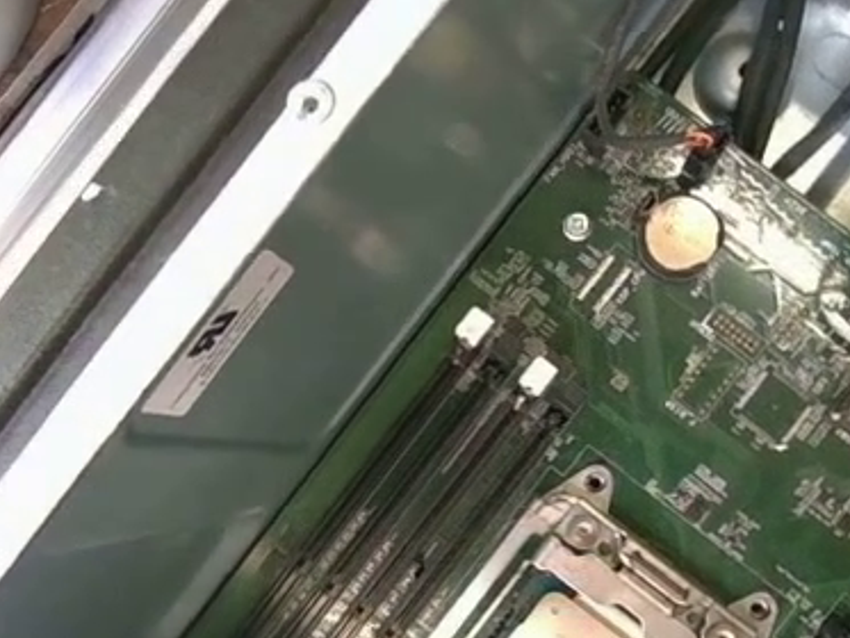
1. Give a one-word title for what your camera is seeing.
Motherboard
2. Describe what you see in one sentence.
A green circuit board with a round coin battery, long memory slots and a metal-framed processor socket sits beside a grey metal panel with a label on it.
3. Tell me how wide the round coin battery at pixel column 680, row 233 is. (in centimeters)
2.3
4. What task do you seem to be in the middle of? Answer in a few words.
Possibly inspecting or servicing a computer
